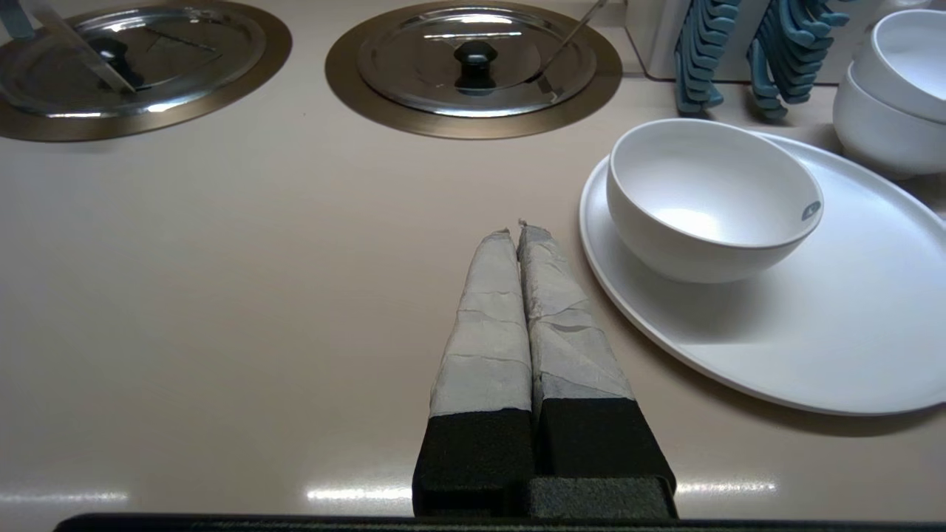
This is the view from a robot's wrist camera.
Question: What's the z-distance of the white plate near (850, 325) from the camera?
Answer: It's roughly 11.3 inches from the lens.

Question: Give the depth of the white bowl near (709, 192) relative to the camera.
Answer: About 12.7 inches from the camera.

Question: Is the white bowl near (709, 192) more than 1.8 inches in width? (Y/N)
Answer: Y

